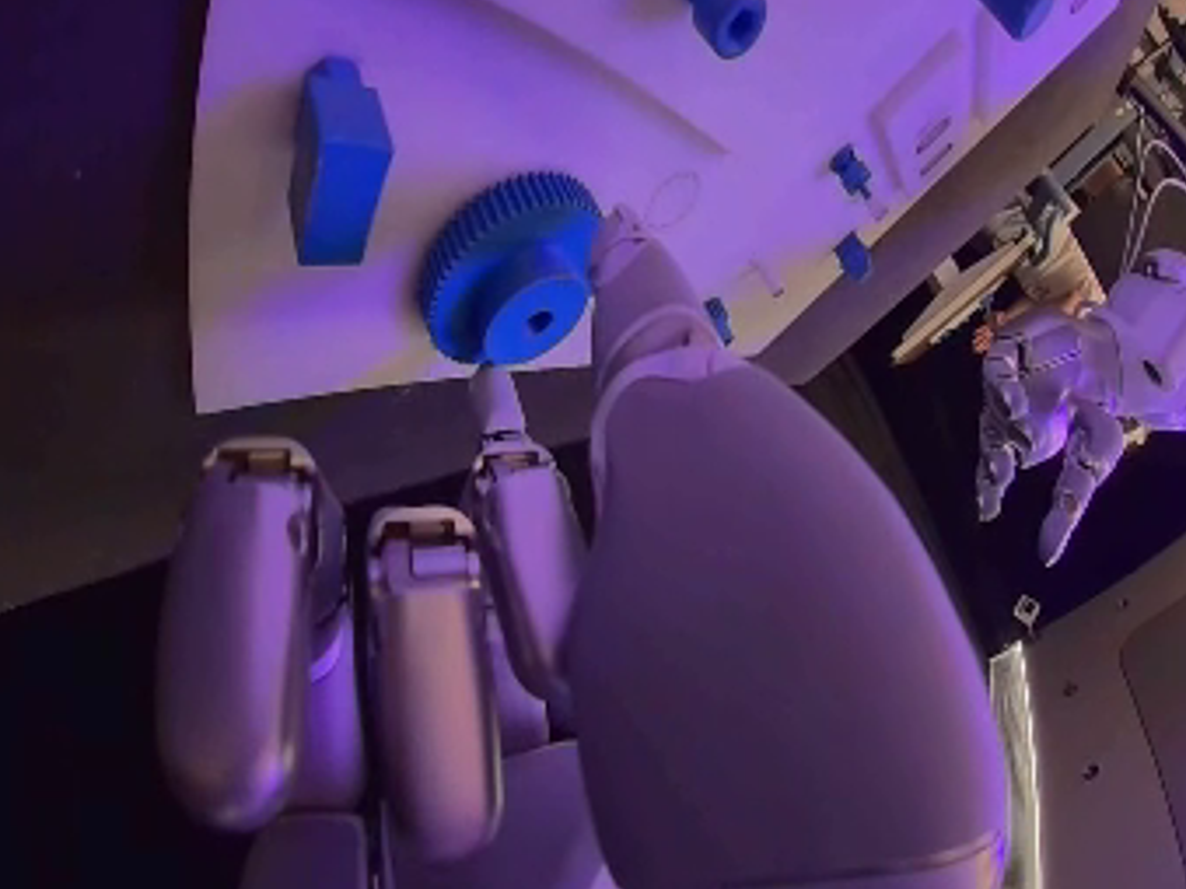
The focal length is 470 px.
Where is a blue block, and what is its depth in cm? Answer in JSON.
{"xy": [337, 155], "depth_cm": 6.4}
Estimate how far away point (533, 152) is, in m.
0.12
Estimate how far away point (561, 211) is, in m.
0.12
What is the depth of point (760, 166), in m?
0.17
